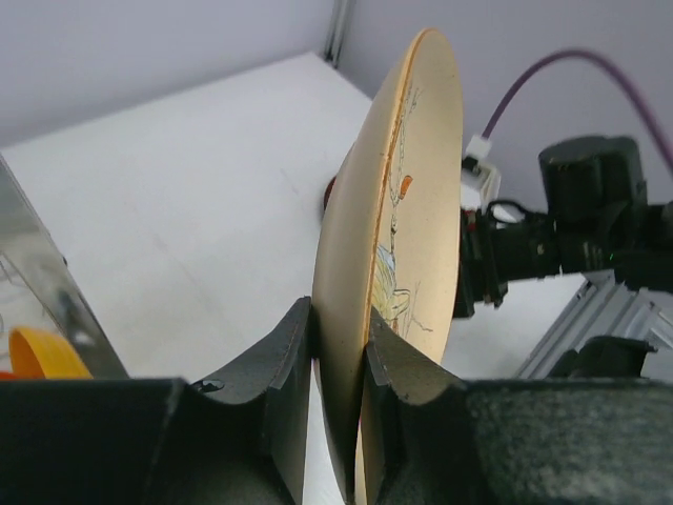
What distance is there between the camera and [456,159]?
0.24m

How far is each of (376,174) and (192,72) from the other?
75.3cm

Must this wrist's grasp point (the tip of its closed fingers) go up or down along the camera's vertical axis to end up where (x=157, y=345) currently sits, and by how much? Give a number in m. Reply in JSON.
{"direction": "down", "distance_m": 0.081}

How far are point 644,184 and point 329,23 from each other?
0.76m

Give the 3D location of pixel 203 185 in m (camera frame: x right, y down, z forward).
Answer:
(-0.200, -0.107, 0.604)

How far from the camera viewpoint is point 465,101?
0.76m

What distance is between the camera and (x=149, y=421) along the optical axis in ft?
0.10

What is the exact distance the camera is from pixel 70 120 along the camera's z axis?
63.5 cm

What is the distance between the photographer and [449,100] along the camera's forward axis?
20.2 cm

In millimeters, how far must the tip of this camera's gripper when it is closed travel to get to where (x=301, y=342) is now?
49

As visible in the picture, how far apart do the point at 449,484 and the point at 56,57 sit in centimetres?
72.7

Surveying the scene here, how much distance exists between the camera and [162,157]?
61.9 centimetres

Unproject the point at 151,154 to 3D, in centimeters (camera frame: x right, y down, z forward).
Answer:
(-28.4, -15.8, 61.8)

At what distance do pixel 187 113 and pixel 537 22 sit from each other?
569 mm

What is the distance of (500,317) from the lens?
60.6cm

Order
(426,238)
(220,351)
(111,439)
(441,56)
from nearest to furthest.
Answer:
(111,439) < (441,56) < (426,238) < (220,351)

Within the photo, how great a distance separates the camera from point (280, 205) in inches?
24.21

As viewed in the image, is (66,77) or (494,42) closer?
(66,77)

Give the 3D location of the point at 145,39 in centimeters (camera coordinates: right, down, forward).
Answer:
(-30.1, -33.9, 63.1)

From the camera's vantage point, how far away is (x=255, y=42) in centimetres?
78.4

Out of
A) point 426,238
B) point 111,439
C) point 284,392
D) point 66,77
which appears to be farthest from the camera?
point 66,77

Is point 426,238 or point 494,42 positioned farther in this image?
point 494,42

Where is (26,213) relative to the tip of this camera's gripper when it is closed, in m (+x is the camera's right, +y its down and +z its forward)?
(-0.150, -0.039, 0.048)

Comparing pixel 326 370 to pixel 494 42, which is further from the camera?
pixel 494 42

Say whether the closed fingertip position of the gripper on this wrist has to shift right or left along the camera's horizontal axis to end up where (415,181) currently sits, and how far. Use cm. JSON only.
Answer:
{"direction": "right", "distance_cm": 3.8}

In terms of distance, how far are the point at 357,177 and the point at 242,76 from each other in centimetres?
75.6

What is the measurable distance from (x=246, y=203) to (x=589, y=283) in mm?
585
